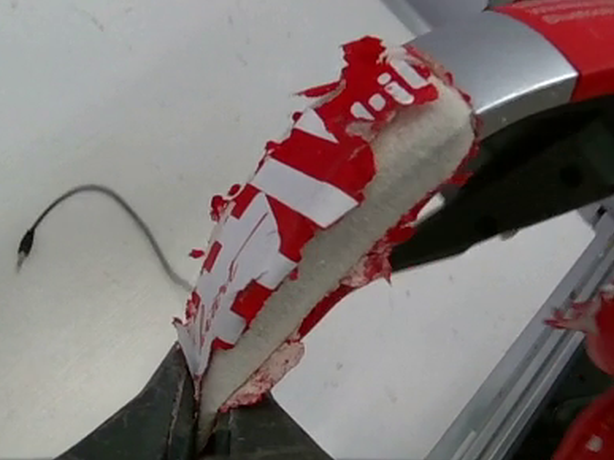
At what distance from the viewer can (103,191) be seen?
0.490 m

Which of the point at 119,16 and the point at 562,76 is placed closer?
the point at 562,76

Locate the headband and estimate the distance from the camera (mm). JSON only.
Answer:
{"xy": [332, 208], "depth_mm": 87}

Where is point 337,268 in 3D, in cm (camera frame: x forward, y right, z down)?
(9.1, 0.4, 0.6)

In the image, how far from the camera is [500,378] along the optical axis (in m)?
0.575

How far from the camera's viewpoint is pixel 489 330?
23.26 inches

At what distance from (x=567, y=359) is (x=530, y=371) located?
4.6cm

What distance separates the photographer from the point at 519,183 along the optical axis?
20.1 cm

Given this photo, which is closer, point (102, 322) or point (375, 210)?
point (375, 210)

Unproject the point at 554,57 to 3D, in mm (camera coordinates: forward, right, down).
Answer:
(92, 34, -23)

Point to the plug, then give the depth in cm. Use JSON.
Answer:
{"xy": [26, 241], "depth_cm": 44.8}

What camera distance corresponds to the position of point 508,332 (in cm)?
59.9

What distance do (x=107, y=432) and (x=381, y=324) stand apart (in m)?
0.472

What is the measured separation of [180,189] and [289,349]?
436mm

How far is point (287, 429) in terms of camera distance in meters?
0.091

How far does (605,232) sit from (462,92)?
686mm

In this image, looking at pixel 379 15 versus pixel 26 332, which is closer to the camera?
pixel 26 332

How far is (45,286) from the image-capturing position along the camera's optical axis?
1.455 ft

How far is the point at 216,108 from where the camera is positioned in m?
0.562
